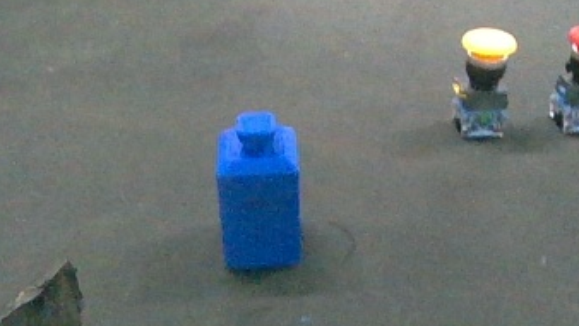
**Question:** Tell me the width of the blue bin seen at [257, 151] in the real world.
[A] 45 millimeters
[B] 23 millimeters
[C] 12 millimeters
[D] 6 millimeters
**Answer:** A

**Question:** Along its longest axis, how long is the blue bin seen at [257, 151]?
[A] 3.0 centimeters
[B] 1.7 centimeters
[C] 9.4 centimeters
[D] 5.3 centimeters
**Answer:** C

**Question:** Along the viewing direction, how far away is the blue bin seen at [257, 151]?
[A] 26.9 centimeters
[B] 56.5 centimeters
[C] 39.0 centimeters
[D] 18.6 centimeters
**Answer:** C

